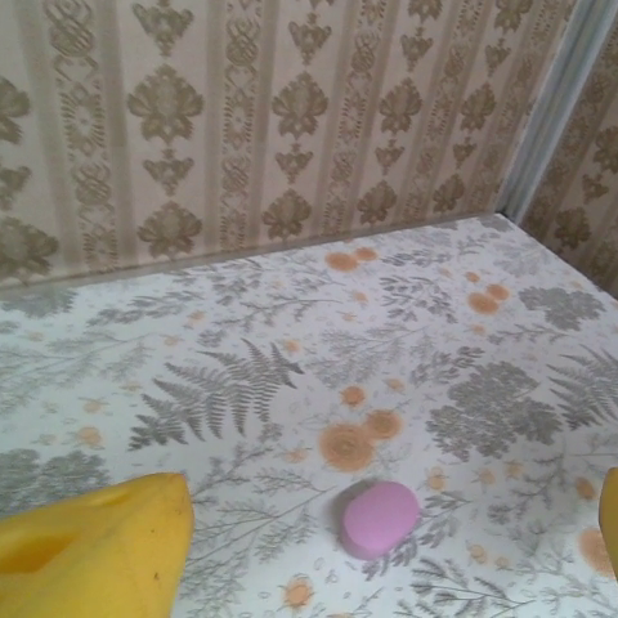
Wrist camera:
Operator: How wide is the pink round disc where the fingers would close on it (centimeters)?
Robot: 6.1 centimeters
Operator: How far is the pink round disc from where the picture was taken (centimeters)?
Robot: 34.6 centimeters
